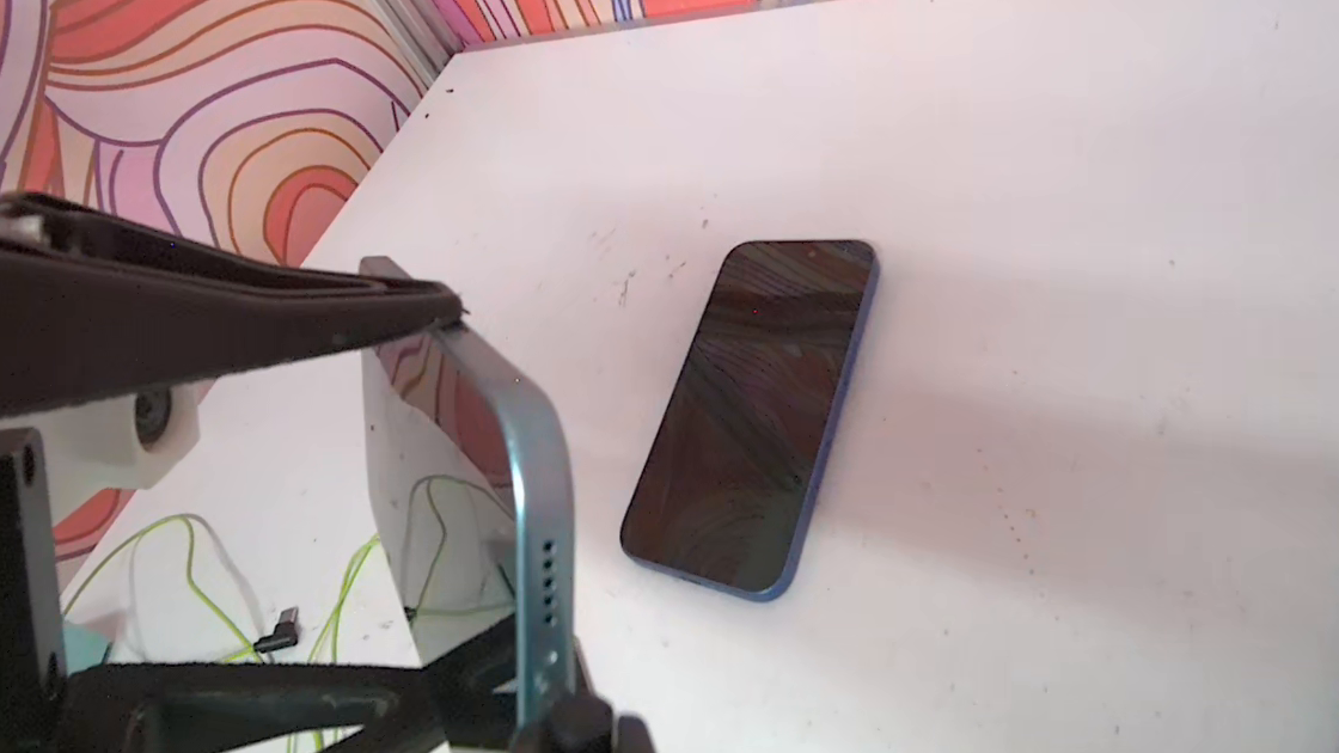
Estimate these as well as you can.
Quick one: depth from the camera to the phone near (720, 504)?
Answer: Around 30.6 centimetres
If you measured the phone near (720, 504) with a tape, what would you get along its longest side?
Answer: Around 15.1 centimetres
